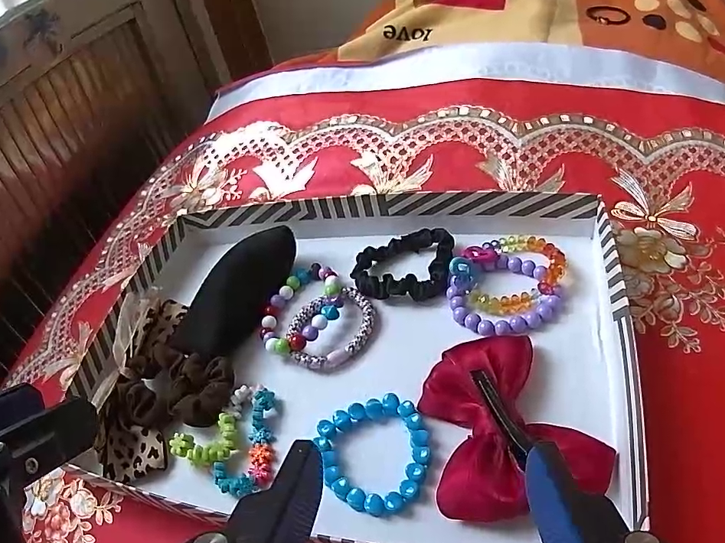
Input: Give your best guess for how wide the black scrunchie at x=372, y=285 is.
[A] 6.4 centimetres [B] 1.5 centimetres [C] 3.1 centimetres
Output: A
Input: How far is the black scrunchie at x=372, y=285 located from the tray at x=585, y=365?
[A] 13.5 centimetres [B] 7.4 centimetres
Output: A
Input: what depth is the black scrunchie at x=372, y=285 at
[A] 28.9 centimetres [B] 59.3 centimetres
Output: A
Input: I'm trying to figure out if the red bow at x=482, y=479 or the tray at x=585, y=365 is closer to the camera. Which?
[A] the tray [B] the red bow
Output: B
